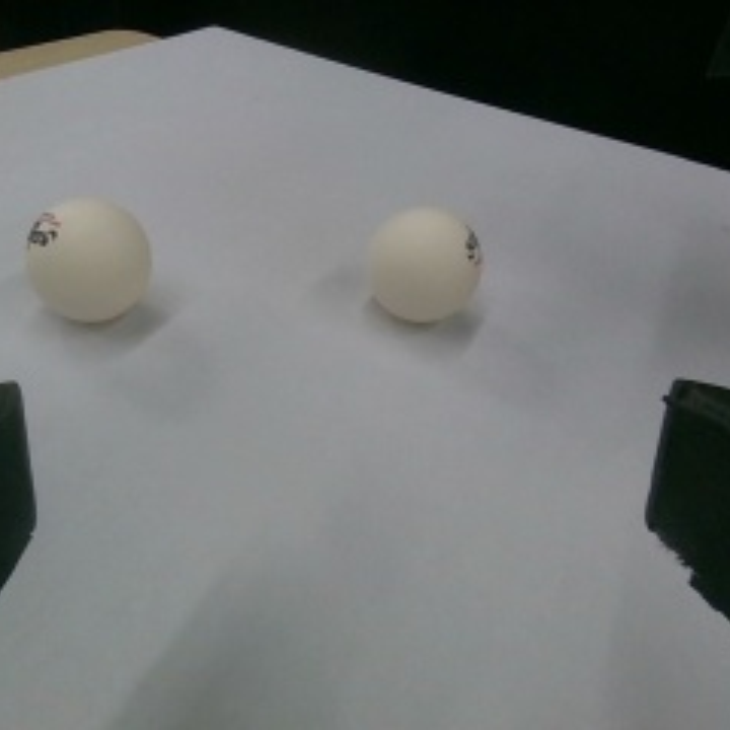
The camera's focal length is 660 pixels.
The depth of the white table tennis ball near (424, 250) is 21 centimetres.
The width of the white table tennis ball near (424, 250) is 4 centimetres.
